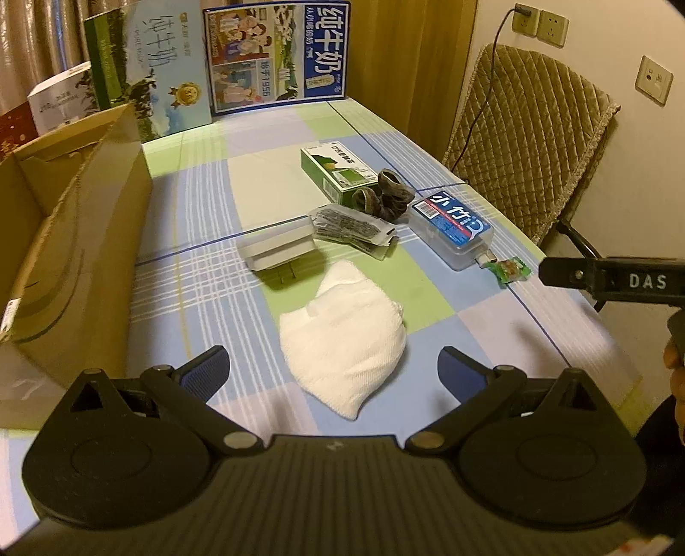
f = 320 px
For my lab report, what is the width of the folded white cloth located at (x=340, y=347)?
Around 7.9 centimeters
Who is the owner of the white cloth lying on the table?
The photo cannot show that.
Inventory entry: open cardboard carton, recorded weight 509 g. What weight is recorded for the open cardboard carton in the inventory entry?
509 g
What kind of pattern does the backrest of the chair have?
The backrest has a quilted pattern of crossing diagonal lines.
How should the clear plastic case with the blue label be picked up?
Grip it gently by its sides, keeping it level.
Estimate how far the blue label located at (x=451, y=228) lies from the white box located at (x=278, y=248) in the physical scene.
Around 16.6 centimeters
